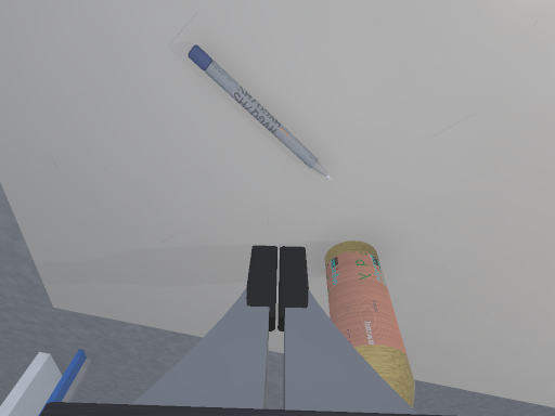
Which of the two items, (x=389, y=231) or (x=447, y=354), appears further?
(x=447, y=354)

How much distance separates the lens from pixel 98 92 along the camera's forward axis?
0.667 ft

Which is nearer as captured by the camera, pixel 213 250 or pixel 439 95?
pixel 439 95

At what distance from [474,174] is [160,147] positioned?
0.262 meters

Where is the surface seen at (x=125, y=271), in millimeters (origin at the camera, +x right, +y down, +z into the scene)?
(-190, 79, 341)

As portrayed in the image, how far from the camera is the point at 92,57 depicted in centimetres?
18.9

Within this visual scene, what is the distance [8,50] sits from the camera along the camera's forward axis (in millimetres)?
189

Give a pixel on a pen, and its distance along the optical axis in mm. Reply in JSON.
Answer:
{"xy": [254, 107], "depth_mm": 194}

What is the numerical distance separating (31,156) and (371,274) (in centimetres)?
32.3

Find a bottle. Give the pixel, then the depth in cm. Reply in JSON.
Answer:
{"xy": [368, 313], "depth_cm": 22.0}

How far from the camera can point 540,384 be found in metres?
0.470

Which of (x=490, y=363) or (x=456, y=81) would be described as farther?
(x=490, y=363)

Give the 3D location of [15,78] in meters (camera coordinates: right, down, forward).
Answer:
(-0.192, -0.095, 0.201)

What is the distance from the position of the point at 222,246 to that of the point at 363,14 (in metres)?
0.238

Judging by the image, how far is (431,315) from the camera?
1.182ft

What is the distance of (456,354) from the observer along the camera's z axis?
42.3 cm

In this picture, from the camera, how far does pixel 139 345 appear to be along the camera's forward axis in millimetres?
1923

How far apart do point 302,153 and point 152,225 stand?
0.591 feet

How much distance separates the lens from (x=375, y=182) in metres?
0.237
